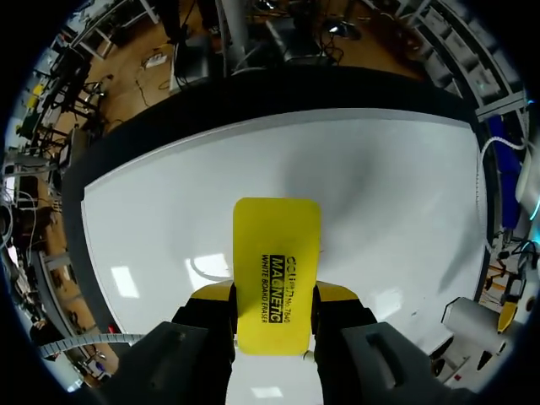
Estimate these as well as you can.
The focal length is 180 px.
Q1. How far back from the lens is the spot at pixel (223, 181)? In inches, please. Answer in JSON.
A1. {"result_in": 7}

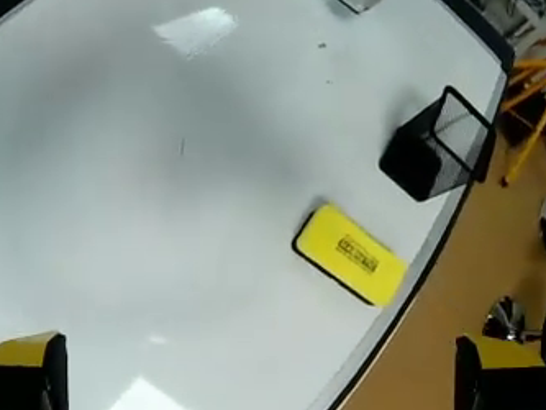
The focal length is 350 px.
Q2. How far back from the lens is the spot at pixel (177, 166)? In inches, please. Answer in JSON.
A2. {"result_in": 12}

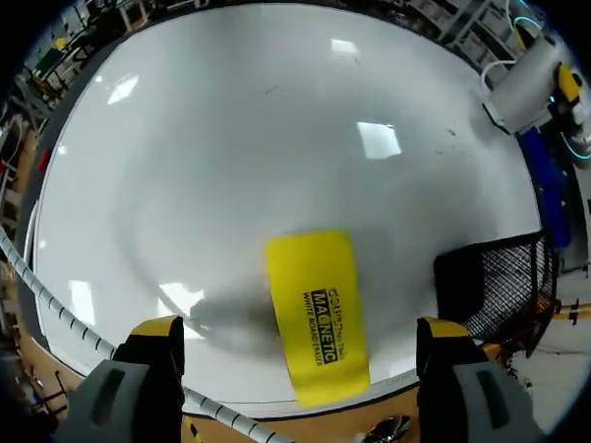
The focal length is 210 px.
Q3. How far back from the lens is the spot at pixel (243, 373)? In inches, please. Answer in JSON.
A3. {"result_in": 5}

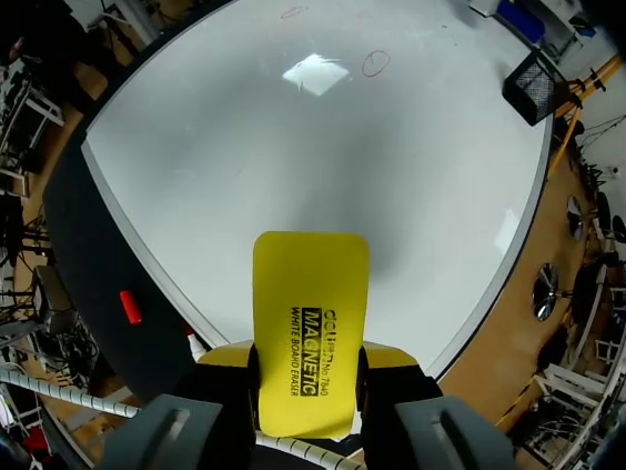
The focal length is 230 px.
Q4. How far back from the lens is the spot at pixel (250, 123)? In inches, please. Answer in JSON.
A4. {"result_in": 8}

